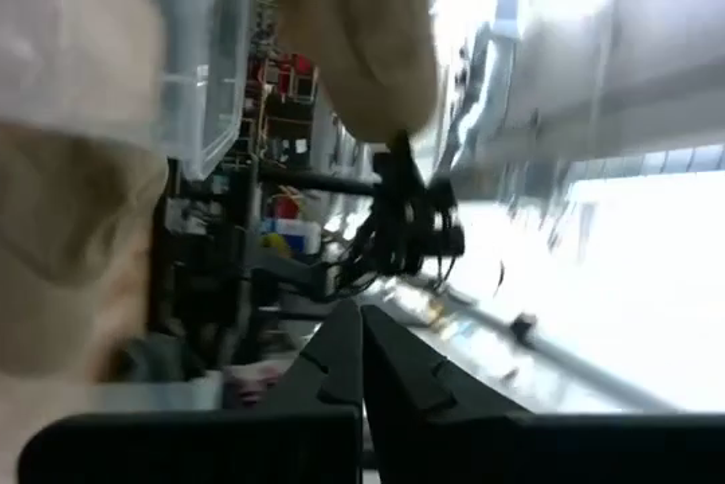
<question>Forward distance along the gripper's axis, fingertips to the tan hat at 74,186? I need it in cm.</question>
<answer>17.5</answer>
<question>I'm aiming for the tan hat at 74,186: left or right from here?</question>
<answer>left</answer>
